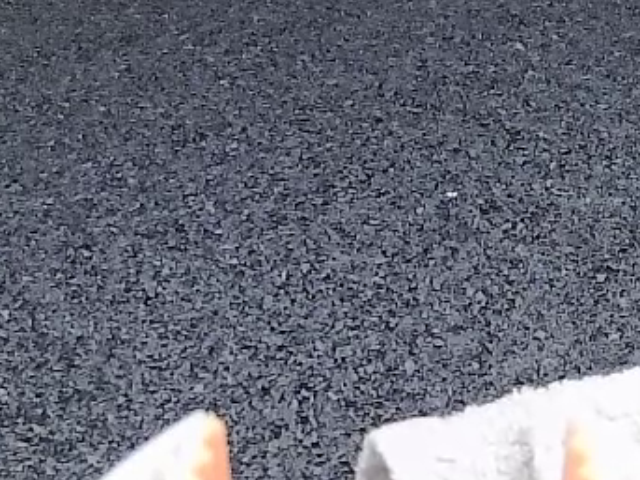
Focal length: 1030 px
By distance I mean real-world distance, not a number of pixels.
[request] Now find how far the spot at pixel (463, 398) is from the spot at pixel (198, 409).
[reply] 5.7 cm.
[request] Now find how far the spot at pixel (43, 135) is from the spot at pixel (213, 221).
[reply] 5.5 cm.
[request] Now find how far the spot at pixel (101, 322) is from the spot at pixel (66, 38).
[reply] 9.6 cm.
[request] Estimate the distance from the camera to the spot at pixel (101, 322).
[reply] 22.7 cm.
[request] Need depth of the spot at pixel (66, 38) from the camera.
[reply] 28.0 cm.
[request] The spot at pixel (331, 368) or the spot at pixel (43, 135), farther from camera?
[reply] The spot at pixel (43, 135).
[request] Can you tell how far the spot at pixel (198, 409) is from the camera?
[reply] 21.7 cm.
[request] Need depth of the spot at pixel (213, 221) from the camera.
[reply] 24.2 cm.
